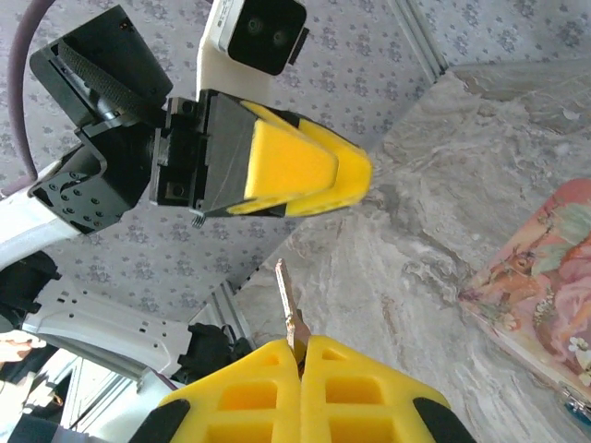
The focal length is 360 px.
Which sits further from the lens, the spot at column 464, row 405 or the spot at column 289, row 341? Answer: the spot at column 464, row 405
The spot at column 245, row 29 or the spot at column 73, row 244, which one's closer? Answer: the spot at column 245, row 29
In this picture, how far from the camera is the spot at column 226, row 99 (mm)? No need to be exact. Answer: 168 millimeters
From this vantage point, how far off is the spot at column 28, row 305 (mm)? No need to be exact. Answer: 410 millimeters
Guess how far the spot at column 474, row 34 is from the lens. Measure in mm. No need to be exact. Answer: 731 millimeters
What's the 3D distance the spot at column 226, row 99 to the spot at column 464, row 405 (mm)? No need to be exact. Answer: 391 millimeters
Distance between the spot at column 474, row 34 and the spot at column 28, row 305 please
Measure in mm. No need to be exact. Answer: 886 millimeters
